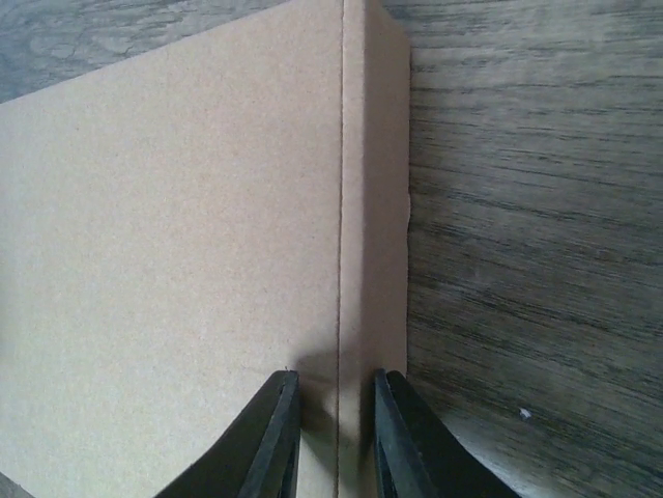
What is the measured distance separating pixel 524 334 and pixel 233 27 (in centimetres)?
10.4

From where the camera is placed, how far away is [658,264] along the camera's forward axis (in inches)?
3.30

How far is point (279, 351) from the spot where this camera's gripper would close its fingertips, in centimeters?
1.7

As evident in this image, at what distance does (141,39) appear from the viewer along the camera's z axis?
171 millimetres

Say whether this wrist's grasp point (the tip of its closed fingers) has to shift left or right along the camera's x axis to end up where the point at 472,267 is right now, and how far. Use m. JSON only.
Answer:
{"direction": "right", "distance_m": 0.035}

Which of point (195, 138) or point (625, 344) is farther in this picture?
point (195, 138)

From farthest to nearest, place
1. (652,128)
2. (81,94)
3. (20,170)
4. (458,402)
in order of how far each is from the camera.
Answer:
(20,170)
(81,94)
(458,402)
(652,128)

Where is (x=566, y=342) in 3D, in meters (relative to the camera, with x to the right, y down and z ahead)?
(0.055, 0.022, 0.093)

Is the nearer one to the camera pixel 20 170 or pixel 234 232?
pixel 234 232

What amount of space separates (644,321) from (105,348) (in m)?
0.154

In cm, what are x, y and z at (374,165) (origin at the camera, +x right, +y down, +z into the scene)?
(1.0, -1.9, 9.1)

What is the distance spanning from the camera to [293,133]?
0.303ft

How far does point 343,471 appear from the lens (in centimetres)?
8.8

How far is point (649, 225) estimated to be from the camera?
0.085 metres

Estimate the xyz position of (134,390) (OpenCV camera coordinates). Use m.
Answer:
(-0.062, 0.045, 0.128)

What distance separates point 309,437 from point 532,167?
8.2 cm

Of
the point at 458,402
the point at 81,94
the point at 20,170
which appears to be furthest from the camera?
the point at 20,170

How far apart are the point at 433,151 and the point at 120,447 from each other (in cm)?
13.4

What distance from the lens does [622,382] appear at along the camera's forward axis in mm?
88

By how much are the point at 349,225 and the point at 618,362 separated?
6.7 cm

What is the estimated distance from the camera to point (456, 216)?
10.5cm

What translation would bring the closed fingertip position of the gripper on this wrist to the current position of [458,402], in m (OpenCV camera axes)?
(0.033, 0.006, 0.011)

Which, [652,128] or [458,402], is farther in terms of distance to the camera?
[458,402]

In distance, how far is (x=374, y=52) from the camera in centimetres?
8.8

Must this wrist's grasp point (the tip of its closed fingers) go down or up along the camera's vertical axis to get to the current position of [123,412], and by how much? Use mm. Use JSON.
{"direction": "down", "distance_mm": 19}

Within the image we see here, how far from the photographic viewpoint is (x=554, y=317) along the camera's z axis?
0.094 meters

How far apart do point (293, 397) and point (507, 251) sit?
61mm
